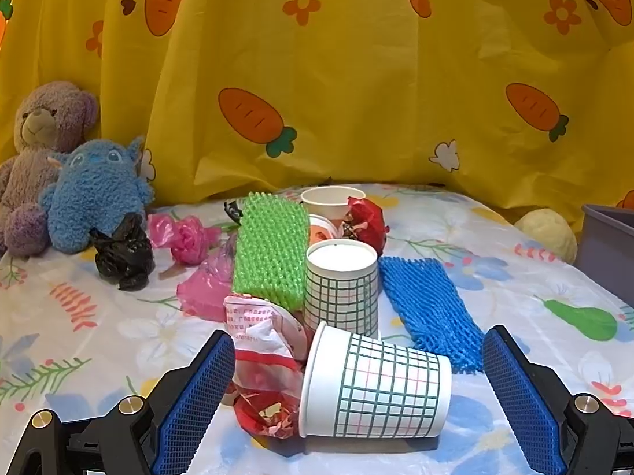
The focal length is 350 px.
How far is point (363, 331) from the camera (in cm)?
25.3
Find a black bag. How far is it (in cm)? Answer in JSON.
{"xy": [122, 253], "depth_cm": 33.7}
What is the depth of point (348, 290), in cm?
23.8
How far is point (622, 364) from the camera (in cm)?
22.8
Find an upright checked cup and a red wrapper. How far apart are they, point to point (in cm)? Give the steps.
Upright checked cup: pixel (342, 286), depth ≈ 23.6 cm
Red wrapper: pixel (365, 220), depth ≈ 31.0 cm
Difference across the image ≈ 5.2 cm
Depth difference = 31.0 − 23.6 = 7.4 cm
Straight-line distance = √(difference across the image² + depth difference²) = √(5.2² + 7.4²) = 9.0 cm
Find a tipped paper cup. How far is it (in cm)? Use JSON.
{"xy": [375, 386], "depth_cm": 16.9}
